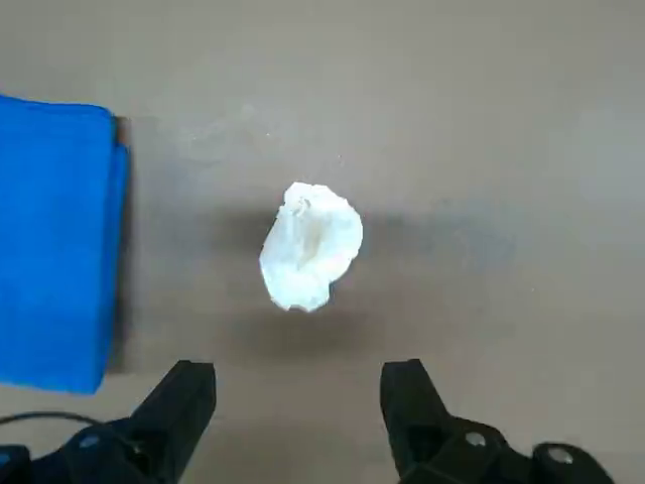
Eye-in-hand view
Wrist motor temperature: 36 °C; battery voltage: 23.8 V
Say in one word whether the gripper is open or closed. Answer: Open
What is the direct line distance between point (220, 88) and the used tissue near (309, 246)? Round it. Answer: 12 cm
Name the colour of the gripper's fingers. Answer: Black
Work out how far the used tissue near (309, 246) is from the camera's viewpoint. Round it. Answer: 26 cm
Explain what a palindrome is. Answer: A palindrome is a word or phrase that reads the same forwards and backwards.
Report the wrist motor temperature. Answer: 36 °C
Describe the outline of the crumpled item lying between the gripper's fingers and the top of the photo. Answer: Irregular, roughly oval
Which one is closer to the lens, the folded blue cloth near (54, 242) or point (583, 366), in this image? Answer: the folded blue cloth near (54, 242)
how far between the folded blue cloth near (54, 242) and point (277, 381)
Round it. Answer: 18 cm
